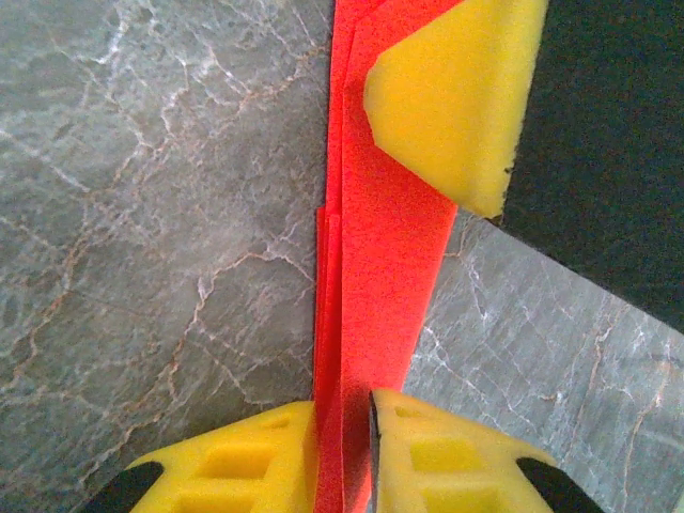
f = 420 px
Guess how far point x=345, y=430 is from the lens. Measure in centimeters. Somewhere near 9.6 cm.
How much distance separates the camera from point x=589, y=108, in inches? It's about 2.1 in away.
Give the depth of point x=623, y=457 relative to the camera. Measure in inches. It's about 7.8 in away.
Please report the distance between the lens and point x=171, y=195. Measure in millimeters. 75 mm.
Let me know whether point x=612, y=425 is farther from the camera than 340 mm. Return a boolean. false
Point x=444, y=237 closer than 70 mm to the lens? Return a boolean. false
